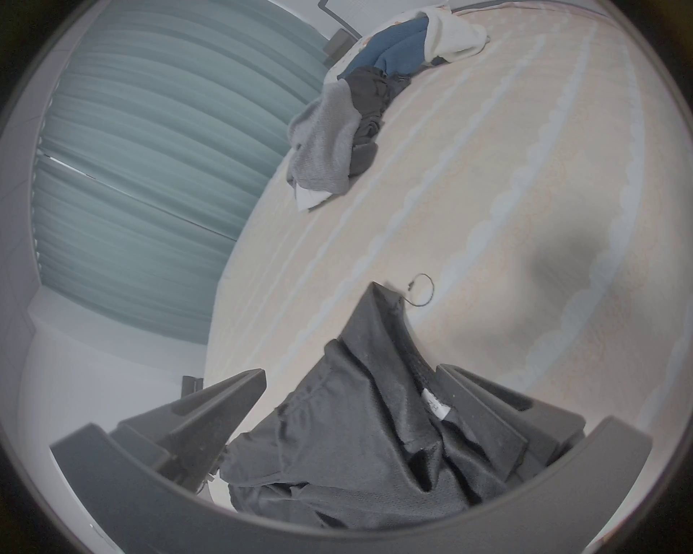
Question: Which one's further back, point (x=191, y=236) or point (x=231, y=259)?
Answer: point (x=191, y=236)

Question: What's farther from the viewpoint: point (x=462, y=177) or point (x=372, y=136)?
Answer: point (x=372, y=136)

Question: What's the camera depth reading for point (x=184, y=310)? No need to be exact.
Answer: 158 cm

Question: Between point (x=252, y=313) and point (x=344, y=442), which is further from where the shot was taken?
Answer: point (x=252, y=313)

